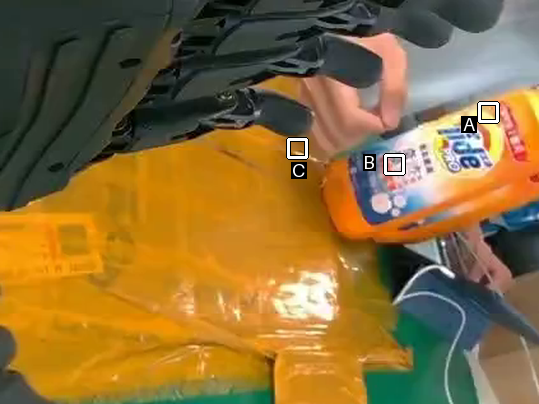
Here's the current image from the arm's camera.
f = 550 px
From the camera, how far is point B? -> 46.8 cm
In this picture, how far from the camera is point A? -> 44.3 cm
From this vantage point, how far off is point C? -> 48.8 cm
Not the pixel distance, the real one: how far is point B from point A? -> 9.2 cm
